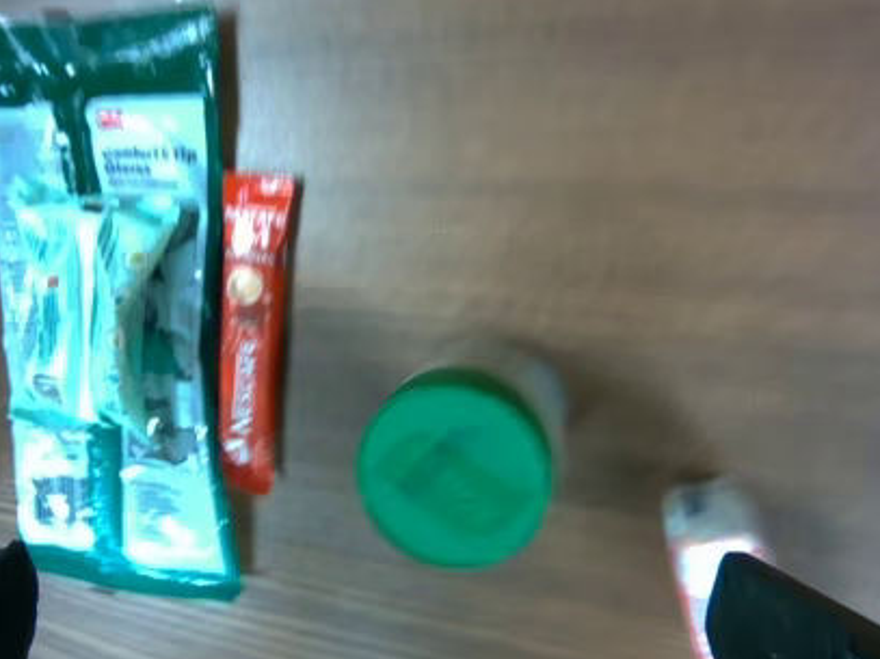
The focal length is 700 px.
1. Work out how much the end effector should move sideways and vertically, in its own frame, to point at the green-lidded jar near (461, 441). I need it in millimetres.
Right by 29 mm; down by 57 mm
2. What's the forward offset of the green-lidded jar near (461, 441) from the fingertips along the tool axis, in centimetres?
12.1 cm
